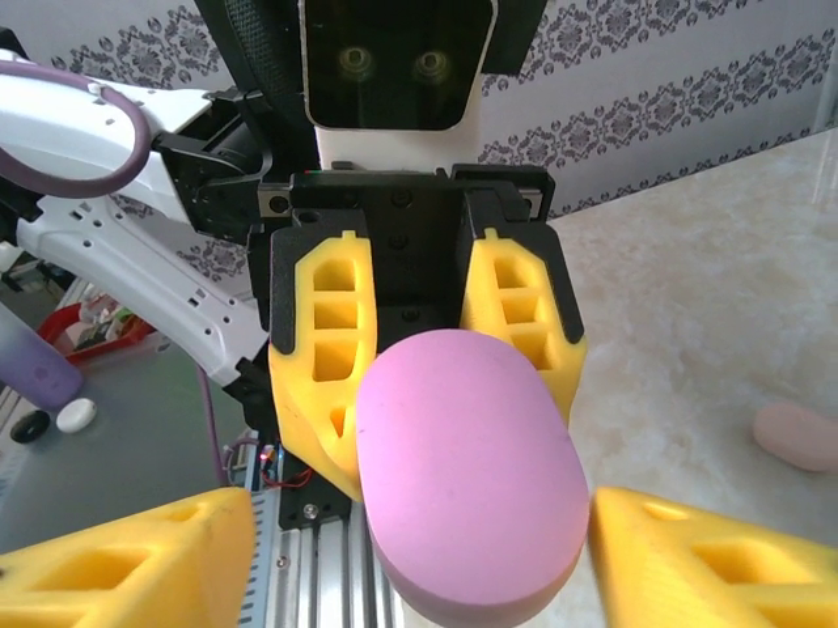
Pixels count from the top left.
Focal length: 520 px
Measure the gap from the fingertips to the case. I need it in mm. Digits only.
13
